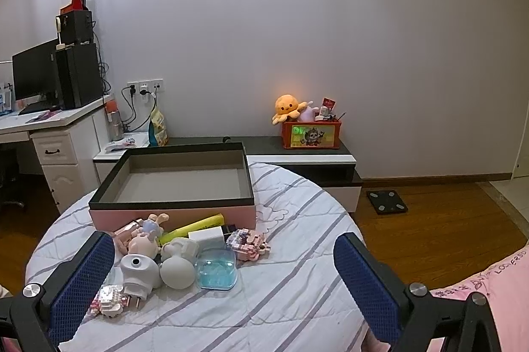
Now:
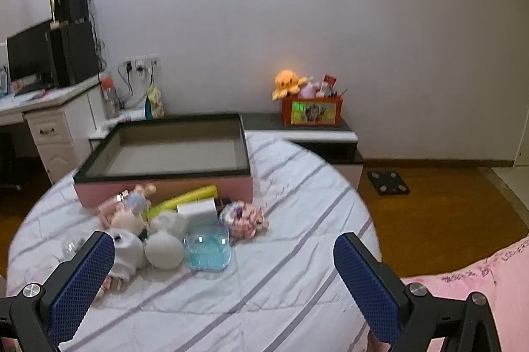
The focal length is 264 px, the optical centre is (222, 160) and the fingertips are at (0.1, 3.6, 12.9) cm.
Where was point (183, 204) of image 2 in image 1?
[194, 231]
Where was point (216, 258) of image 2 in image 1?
[224, 278]
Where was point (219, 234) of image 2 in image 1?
[227, 257]
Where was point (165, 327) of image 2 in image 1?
[180, 339]
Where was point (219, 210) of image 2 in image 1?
[226, 236]
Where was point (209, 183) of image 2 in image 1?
[216, 211]
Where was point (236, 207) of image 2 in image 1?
[241, 233]
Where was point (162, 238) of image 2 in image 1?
[176, 261]
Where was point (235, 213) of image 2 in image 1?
[241, 239]
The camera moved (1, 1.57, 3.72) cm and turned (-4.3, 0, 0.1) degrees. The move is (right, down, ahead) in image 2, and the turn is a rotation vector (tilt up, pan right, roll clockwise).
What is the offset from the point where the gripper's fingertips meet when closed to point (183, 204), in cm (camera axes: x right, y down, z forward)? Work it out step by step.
Same point in image 1: (194, 231)
Lens distortion: too large to triangulate
Estimated depth ≈ 33.6 cm
Right of the camera = (x - centre x) · depth / focal length = (183 - 222) · 33.6 / 264 = -5.0 cm
Down from the camera = (y - centre y) · depth / focal length = (204 - 160) · 33.6 / 264 = 5.6 cm
From the fingertips = (right, down, depth) - fingertips = (-5.0, 5.6, 33.6) - (0.1, 3.6, 12.9) = (-5.1, 2.0, 20.7) cm
Would closing now pinch that exact spot? no
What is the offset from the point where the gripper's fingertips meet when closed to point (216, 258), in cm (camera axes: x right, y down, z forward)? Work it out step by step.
Same point in image 1: (224, 278)
Lens distortion: small
Without the rotation = (224, 278) rotated by (4.3, 0, -0.1) degrees = (224, 255)
Disparity in x = 224 - 216 = 8 px, too small to triangulate
Estimated depth ≈ 29.0 cm
Right of the camera ≈ -0.7 cm
Down from the camera ≈ 11.3 cm
From the fingertips = (right, down, depth) - fingertips = (-0.7, 11.3, 29.0) - (0.1, 3.6, 12.9) = (-0.8, 7.7, 16.1) cm
Would closing now pinch that exact spot? no
